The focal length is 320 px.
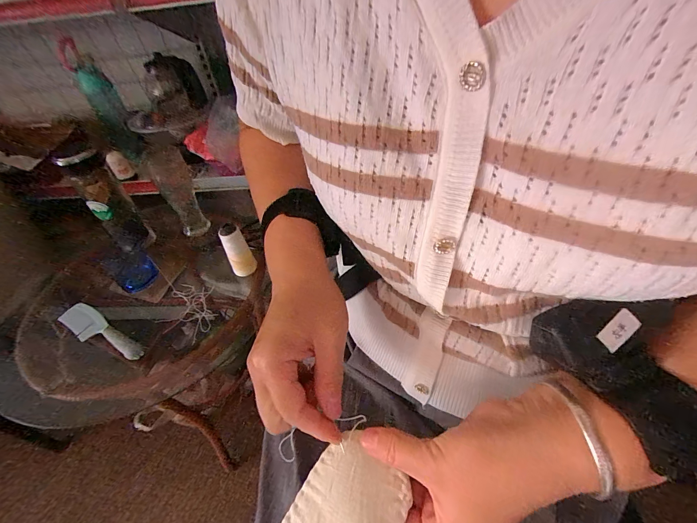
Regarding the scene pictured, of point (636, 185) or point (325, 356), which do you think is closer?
point (636, 185)

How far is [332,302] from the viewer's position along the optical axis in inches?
9.37

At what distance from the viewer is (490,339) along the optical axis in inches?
9.29

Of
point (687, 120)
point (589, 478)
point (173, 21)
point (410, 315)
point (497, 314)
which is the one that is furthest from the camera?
point (173, 21)

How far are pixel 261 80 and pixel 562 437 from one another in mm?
316

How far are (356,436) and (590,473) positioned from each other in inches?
5.18

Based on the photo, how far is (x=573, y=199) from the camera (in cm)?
13.8

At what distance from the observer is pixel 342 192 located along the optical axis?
202 mm

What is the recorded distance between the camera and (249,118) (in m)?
0.295

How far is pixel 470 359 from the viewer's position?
24.0cm

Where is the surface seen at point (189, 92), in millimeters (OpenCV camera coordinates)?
(-432, -461, 860)

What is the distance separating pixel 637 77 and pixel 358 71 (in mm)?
119

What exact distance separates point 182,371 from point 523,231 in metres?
0.828

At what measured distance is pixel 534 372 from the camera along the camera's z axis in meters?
0.232

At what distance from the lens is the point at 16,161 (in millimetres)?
772

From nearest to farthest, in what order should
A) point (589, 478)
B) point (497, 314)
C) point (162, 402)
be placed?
point (589, 478), point (497, 314), point (162, 402)

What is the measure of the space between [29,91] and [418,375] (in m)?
1.195

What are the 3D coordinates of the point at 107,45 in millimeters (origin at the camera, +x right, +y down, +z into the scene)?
(-684, -613, 898)

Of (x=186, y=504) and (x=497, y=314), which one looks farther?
(x=186, y=504)

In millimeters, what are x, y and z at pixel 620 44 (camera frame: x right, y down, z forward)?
(100, -80, 116)

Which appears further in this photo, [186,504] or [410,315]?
[186,504]

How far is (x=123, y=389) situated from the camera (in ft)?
2.067

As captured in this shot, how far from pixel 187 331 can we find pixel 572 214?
2.738ft
